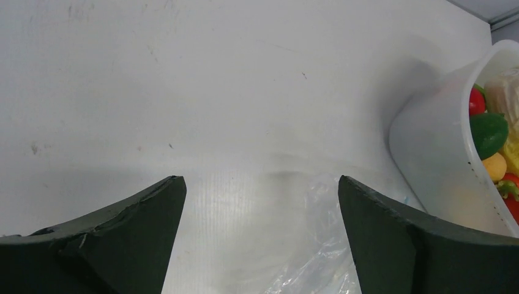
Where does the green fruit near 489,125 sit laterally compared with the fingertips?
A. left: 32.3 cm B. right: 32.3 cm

B

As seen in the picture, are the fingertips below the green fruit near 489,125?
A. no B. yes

B

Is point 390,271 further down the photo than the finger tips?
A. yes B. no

A

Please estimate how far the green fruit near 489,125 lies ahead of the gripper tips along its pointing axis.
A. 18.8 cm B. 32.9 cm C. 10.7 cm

A

